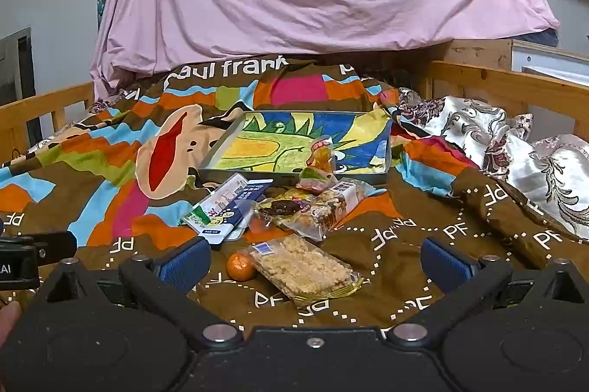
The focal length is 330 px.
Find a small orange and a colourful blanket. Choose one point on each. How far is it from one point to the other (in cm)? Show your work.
Small orange: at (240, 264), depth ≈ 33.2 cm
Colourful blanket: at (117, 180), depth ≈ 51.6 cm
Difference in the image plane ≈ 29.3 cm
Depth difference = 51.6 − 33.2 = 18.4 cm
Straight-line distance = √(difference in the image plane² + depth difference²) = √(29.3² + 18.4²) = 34.6 cm
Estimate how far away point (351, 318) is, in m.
0.24
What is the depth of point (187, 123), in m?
0.71
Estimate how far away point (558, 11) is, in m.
1.25
